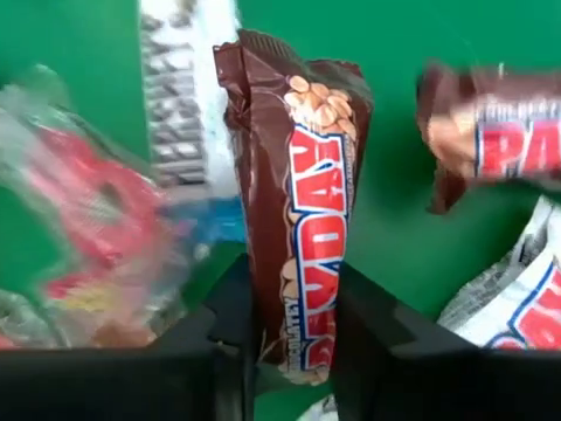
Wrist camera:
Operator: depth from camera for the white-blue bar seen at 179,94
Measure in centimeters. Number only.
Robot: 10.5
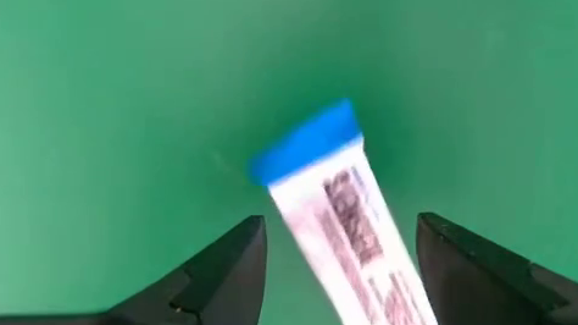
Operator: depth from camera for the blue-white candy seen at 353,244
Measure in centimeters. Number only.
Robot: 12.1
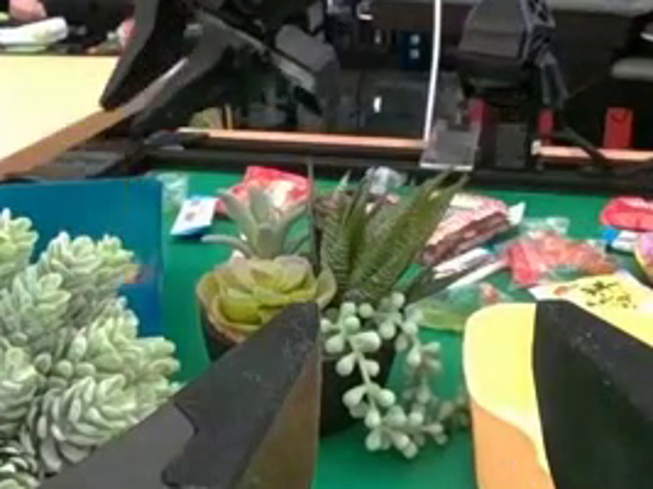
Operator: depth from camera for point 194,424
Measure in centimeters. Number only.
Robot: 7.1
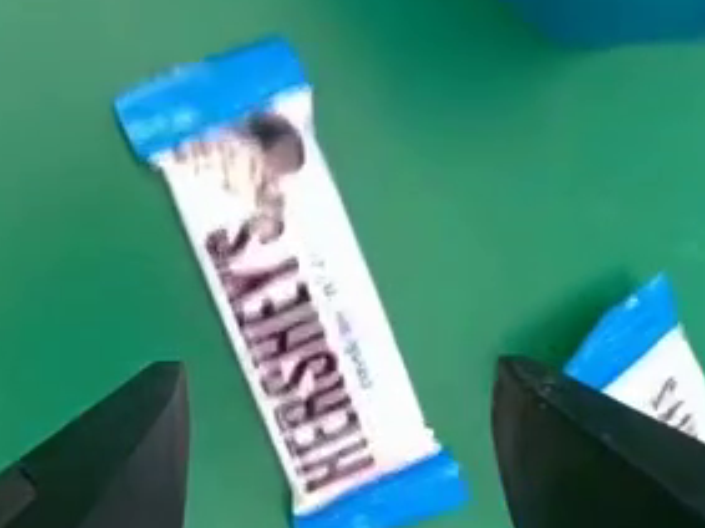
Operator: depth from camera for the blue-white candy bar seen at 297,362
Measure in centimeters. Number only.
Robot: 14.6
